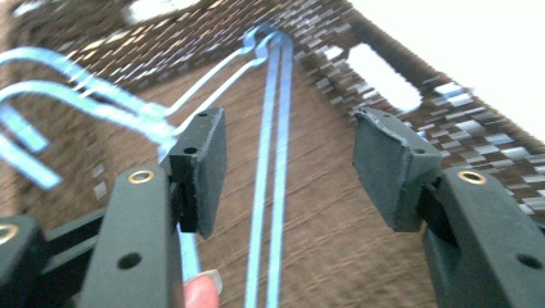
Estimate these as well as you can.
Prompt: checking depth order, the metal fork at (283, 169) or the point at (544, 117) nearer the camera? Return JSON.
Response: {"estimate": null}

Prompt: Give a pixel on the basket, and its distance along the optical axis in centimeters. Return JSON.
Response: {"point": [397, 71], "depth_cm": 21.3}

